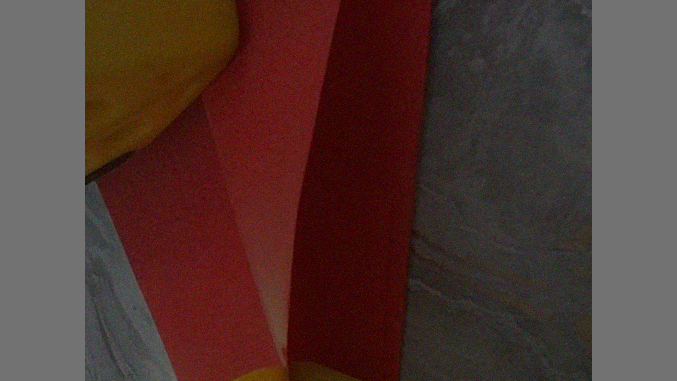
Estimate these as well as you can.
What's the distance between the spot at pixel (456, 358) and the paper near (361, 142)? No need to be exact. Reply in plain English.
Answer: 37 millimeters or so.
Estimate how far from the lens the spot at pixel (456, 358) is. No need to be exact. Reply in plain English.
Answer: About 81 millimeters.
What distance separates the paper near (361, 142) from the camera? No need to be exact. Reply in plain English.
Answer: About 87 millimeters from the camera.
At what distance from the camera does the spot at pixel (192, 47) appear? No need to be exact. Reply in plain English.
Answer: The depth is 77 millimeters.
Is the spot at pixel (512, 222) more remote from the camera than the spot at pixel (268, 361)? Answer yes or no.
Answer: No
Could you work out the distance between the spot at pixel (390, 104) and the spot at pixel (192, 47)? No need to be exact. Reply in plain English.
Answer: It comes to 33 millimeters.
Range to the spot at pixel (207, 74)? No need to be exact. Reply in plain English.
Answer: Depth: 88 millimeters.
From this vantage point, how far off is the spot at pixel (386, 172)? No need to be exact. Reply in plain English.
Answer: About 86 millimeters from the camera.
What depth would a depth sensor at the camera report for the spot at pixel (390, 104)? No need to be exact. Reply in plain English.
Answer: I'd estimate 86 millimeters.
